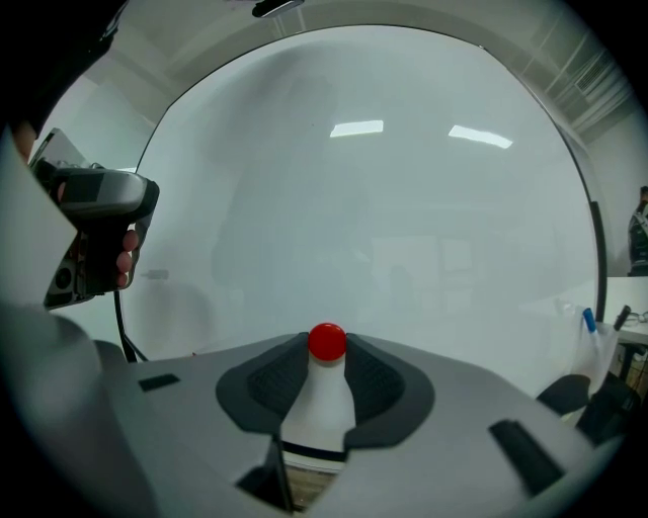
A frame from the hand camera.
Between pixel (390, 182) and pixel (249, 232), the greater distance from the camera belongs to pixel (249, 232).
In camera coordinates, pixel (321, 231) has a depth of 138 mm.
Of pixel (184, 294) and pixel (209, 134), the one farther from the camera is pixel (209, 134).
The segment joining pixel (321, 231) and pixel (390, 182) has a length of 81 mm.
